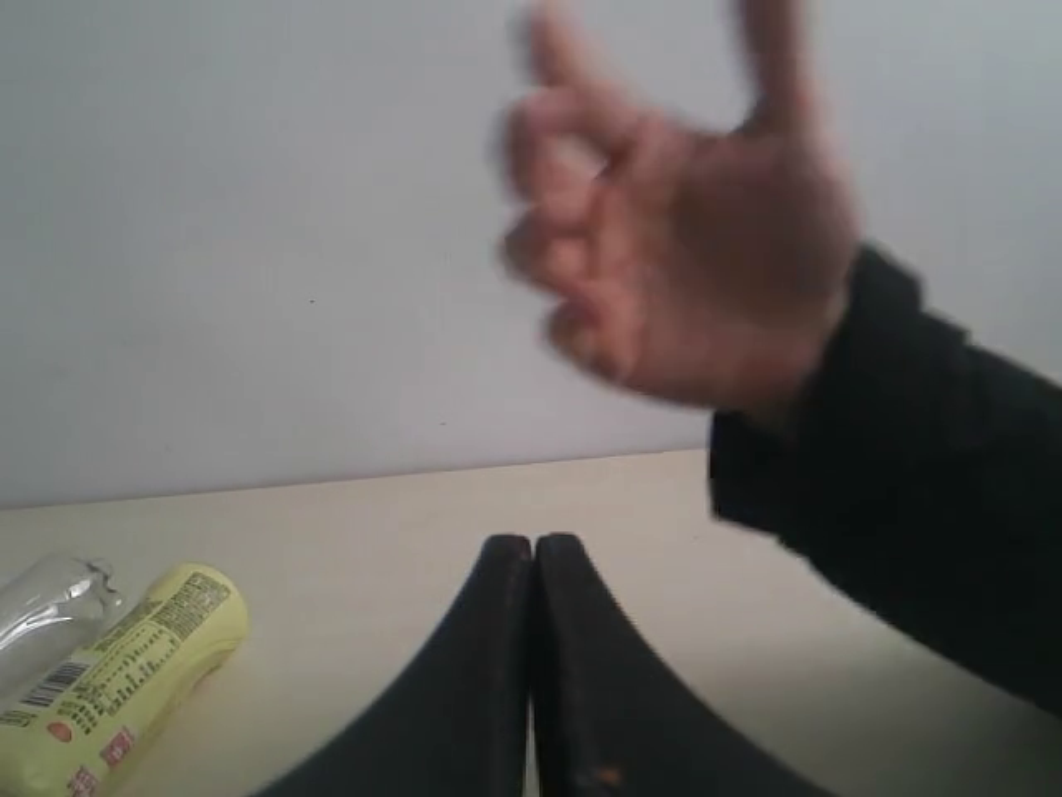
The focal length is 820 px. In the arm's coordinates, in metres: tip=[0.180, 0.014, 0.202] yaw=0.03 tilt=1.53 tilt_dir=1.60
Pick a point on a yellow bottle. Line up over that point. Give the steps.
Yellow bottle: at (116, 673)
Spot straight below the gripper: below the image
Offset right in the image ~ -0.229 m
Offset up in the image ~ 0.227 m
Image right, in the arm's axes = (cos(yaw), sin(yaw)) = (cos(0.03), sin(0.03)) = (1.000, 0.030)
Image up, in the arm's axes = (-sin(yaw), cos(yaw)) = (-0.030, 1.000)
Move = offset right * image right + offset up * image up = -0.229 * (1.000, 0.030) + 0.227 * (-0.030, 1.000) = (-0.236, 0.220) m
Goal = tip + move = (0.180, 0.014) + (-0.236, 0.220) = (-0.056, 0.234) m
Length of the move = sqrt((-0.236)**2 + 0.220**2) = 0.323 m
Lined up before the move (within 0.02 m)? 0.323 >= 0.02, so no
